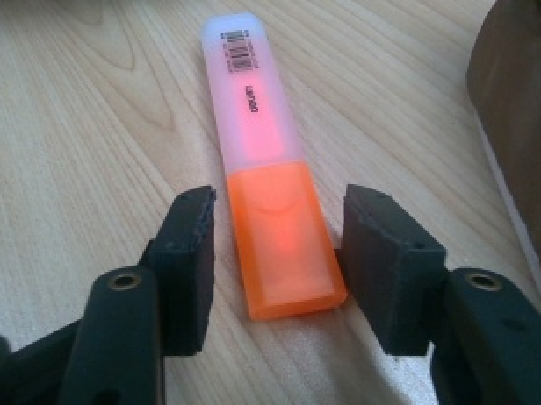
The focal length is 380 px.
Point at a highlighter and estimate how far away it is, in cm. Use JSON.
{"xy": [292, 279], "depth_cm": 9.4}
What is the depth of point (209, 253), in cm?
8.5
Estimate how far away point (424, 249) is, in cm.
6.7
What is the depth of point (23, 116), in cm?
14.7
